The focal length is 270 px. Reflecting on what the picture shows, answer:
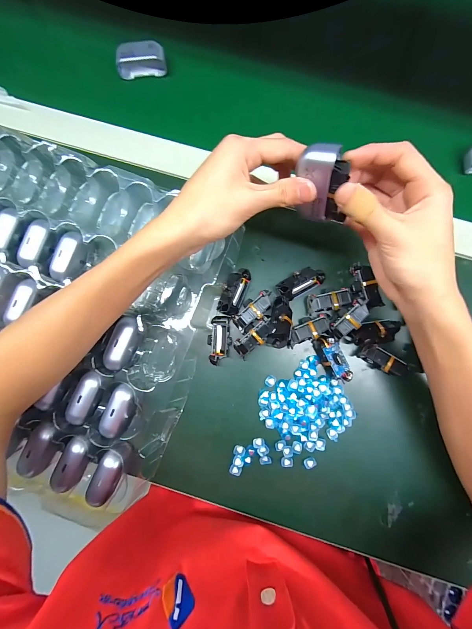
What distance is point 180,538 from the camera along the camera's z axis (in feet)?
0.849

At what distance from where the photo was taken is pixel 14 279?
0.299 m

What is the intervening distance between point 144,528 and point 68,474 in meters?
0.097

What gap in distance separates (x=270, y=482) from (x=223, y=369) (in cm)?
13.3

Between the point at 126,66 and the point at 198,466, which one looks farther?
the point at 126,66

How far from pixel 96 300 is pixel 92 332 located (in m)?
0.038

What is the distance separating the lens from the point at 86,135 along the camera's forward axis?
349 mm

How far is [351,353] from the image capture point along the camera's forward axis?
0.316m

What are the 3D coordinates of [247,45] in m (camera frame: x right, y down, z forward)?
(0.031, -0.704, 0.710)

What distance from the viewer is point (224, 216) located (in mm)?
216

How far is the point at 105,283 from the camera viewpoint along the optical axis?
219 millimetres

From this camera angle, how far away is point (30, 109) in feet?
1.134

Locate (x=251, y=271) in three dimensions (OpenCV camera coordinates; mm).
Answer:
(19, -52, 321)

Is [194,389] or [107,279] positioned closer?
[107,279]

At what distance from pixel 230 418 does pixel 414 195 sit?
0.274 meters

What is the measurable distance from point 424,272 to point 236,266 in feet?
0.608

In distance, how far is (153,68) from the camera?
13.58 inches

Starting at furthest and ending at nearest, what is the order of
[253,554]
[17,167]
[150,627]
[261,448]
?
[17,167], [261,448], [253,554], [150,627]

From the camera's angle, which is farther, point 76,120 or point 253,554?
point 76,120

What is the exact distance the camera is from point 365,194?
0.661 feet

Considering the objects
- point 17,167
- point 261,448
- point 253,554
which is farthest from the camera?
point 17,167

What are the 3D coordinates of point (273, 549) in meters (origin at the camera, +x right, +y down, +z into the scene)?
(0.036, 0.224, 0.258)

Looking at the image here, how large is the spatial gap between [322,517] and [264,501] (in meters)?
0.065
